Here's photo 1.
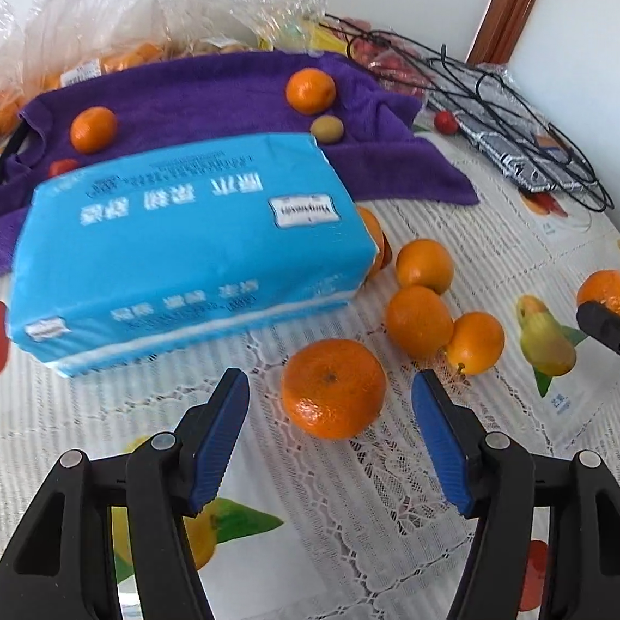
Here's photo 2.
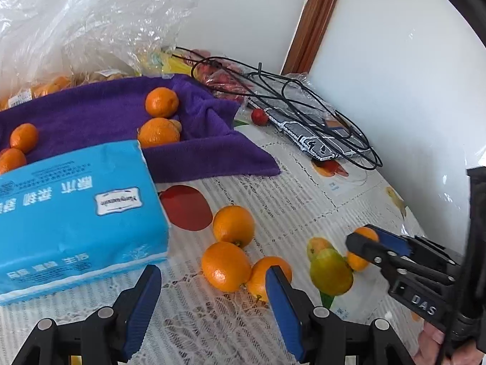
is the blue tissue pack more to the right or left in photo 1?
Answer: Left
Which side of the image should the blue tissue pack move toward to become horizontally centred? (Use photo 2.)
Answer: Right
